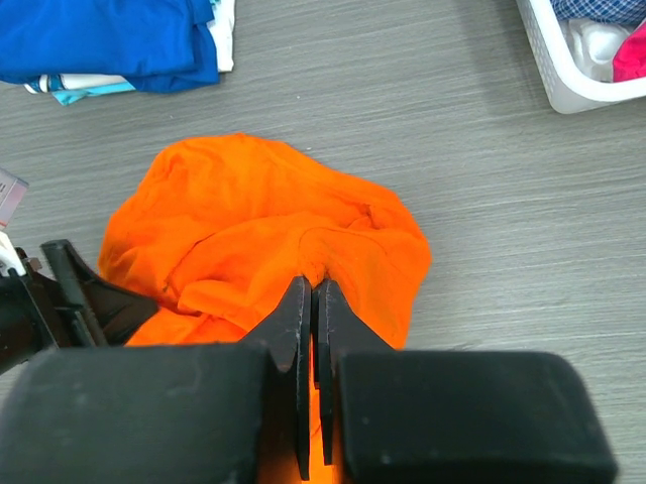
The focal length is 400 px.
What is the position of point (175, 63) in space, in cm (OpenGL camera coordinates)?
(-15.7, 18.7, -41.0)

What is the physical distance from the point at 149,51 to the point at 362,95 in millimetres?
228

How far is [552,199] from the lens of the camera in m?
0.379

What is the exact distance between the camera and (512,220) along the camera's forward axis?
382 millimetres

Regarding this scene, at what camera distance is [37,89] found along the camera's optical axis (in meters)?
0.460

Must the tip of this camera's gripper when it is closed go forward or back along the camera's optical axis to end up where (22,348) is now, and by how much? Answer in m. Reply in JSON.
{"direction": "forward", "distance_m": 0.119}

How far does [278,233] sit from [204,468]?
0.360 meters

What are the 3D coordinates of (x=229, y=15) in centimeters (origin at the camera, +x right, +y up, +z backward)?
(-11.2, 26.6, -46.0)

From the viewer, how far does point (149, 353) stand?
3.5cm

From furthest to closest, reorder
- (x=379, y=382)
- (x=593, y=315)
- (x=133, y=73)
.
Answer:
(x=133, y=73)
(x=593, y=315)
(x=379, y=382)

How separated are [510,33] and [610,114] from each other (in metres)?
0.131

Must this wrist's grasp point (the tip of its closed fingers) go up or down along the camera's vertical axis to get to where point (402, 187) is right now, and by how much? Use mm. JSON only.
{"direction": "up", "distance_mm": 74}

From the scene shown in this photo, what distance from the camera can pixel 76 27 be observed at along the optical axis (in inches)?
15.30

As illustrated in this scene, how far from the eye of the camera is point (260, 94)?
1.479 feet

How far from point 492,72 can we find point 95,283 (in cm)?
42.8

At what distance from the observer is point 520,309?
0.366m

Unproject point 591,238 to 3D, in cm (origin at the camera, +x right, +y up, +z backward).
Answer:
(25.1, 0.3, -36.7)

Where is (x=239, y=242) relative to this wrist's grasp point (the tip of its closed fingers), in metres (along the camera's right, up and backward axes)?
(-0.080, 0.017, -0.239)

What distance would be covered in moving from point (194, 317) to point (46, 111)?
0.344 metres

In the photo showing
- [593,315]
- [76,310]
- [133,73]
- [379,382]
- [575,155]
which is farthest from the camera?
[133,73]

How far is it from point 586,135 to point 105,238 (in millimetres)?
495

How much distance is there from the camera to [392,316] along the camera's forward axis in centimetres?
35.2

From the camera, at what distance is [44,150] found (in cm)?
48.5

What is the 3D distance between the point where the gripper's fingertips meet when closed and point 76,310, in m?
0.228

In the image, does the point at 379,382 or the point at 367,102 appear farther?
the point at 367,102

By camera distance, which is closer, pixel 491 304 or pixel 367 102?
pixel 491 304

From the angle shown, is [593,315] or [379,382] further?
[593,315]
